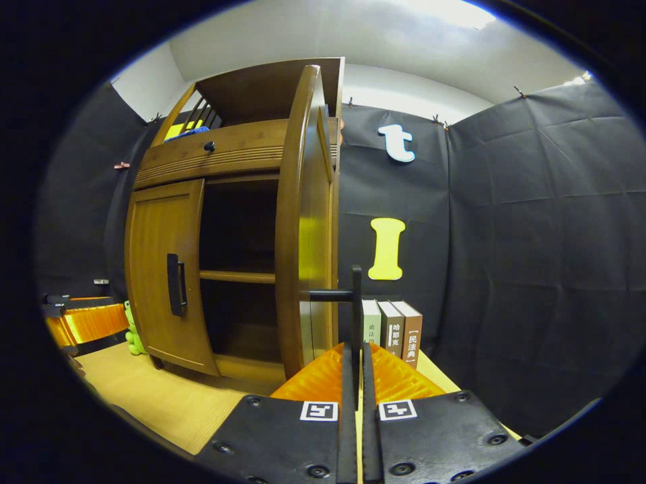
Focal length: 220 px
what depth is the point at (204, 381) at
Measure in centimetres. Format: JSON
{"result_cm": 42.6}

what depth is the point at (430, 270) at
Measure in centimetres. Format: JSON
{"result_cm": 98.5}

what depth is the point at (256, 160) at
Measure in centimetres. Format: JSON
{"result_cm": 39.9}

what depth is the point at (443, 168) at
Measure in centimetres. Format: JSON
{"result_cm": 101.3}

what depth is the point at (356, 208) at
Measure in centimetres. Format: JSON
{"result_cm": 100.0}

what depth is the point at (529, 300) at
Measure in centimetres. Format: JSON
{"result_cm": 49.5}

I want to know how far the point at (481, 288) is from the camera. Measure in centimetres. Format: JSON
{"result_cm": 75.3}

